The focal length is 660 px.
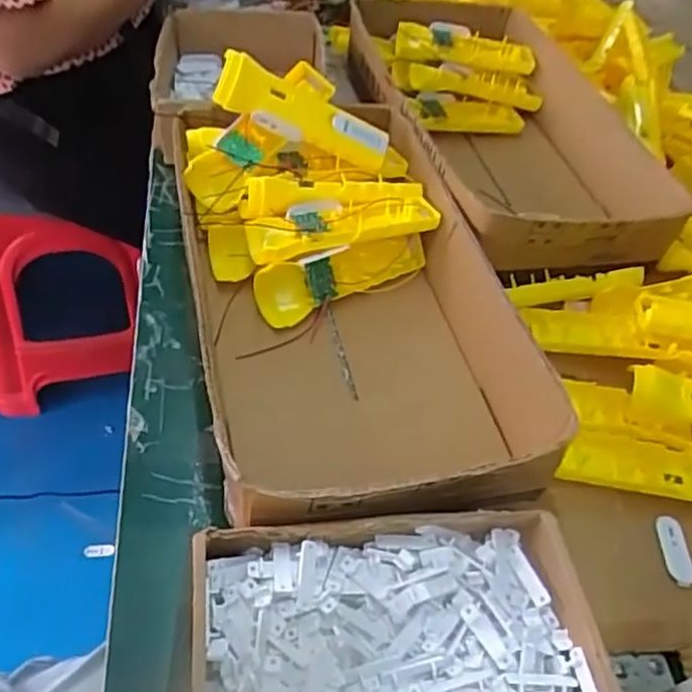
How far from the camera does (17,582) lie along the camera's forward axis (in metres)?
1.120

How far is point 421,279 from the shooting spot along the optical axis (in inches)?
24.08

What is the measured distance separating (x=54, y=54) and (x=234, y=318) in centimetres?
48.9

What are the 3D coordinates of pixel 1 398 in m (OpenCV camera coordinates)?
(-0.675, 0.103, 1.265)

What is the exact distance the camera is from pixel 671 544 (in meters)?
0.467

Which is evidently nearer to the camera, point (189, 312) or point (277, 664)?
point (277, 664)

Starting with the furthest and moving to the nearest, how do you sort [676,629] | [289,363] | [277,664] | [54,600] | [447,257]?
[54,600]
[447,257]
[289,363]
[676,629]
[277,664]

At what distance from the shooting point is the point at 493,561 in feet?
1.256

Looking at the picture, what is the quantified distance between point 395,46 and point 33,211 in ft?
1.936

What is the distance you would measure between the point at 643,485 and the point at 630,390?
0.092 metres

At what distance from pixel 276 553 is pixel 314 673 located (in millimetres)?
66

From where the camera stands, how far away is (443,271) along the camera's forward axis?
0.587 meters

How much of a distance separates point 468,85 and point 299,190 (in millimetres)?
318

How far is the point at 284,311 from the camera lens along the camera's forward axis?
1.807ft

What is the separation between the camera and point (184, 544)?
1.403 ft

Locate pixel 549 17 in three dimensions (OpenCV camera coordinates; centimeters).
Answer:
(27.0, -43.6, 91.2)

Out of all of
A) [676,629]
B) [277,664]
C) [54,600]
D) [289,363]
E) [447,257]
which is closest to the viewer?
[277,664]

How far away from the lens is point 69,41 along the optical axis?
79.6 cm

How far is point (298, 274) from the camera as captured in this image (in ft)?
1.800

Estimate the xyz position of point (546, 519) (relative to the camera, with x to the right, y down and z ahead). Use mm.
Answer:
(117, 101, 388)

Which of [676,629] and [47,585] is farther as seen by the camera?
[47,585]

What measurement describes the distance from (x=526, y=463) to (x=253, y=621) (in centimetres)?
18.0

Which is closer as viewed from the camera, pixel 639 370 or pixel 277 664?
pixel 277 664
